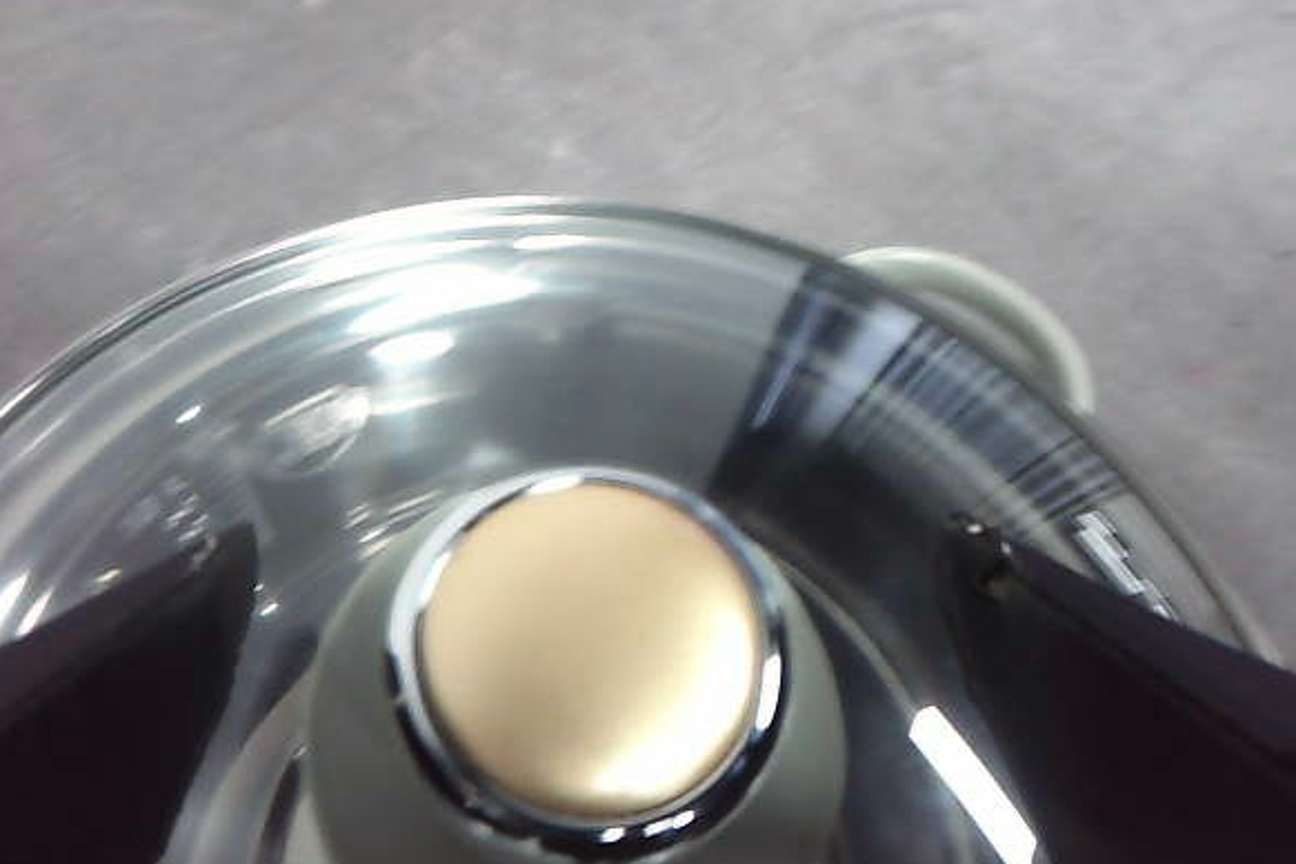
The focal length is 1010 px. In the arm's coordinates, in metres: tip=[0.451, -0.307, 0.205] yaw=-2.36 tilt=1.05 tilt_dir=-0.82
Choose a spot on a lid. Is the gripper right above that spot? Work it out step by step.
Lid: pixel (314, 396)
Where the gripper would land: (600, 551)
Offset right in the image ≈ -0.059 m
Offset up in the image ≈ 0.066 m
Image right, in the arm's axes = (cos(yaw), sin(yaw)) = (cos(-2.36), sin(-2.36)) = (-0.710, -0.704)
Image up, in the arm's axes = (-sin(yaw), cos(yaw)) = (0.704, -0.710)
Move = offset right × image right + offset up × image up = -0.059 × (-0.710, -0.704) + 0.066 × (0.704, -0.710) = (0.088, -0.005) m
Target = tip + move = (0.451, -0.307) + (0.088, -0.005) = (0.539, -0.312) m
Length of the move = √(0.088² + (-0.005)²) = 0.088 m
Lined up (within 0.02 m)? 0.088 ≥ 0.02, so no
